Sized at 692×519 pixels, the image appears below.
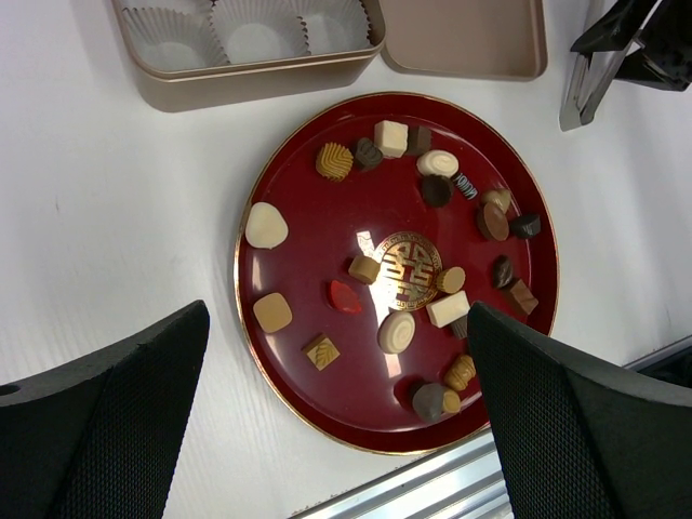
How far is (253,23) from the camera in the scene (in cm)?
33.3

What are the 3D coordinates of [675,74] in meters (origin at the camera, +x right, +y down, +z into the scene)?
(0.298, -0.171, 0.382)

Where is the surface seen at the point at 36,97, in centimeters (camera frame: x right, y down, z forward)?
(-21.3, -11.2, 28.7)

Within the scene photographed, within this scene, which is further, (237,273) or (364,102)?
(364,102)

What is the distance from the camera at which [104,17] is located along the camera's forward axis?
0.303 m

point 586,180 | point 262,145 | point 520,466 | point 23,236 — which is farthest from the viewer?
point 586,180

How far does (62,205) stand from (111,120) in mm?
70

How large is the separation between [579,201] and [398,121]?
0.225 metres

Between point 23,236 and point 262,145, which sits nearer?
point 23,236

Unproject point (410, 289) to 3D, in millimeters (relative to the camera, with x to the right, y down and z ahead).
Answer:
(56, 24, 374)

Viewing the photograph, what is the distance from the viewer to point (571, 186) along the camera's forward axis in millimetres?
447

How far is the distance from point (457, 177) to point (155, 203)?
0.257m

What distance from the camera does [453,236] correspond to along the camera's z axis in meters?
0.391

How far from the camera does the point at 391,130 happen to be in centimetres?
35.8

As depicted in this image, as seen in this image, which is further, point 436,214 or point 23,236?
point 436,214

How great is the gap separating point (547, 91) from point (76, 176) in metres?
0.442

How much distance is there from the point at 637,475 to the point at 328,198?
30.4 cm

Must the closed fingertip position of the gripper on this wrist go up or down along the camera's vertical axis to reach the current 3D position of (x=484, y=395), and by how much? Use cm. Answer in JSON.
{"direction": "down", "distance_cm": 2.4}

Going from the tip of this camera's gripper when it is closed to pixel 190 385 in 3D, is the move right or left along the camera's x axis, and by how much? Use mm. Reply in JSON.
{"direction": "left", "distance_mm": 45}

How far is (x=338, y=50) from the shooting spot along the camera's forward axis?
1.179ft

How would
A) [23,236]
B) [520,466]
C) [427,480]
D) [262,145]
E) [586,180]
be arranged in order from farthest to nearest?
[586,180]
[427,480]
[262,145]
[23,236]
[520,466]

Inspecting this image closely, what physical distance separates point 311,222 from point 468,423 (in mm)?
222

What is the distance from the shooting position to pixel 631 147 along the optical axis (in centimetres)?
48.1

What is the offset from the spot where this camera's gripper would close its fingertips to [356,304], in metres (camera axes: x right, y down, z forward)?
(0.011, 0.016, 0.195)

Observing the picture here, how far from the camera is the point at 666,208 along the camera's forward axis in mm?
497

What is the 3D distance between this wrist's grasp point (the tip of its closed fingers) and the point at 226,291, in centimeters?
19.7

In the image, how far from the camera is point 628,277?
0.472 m
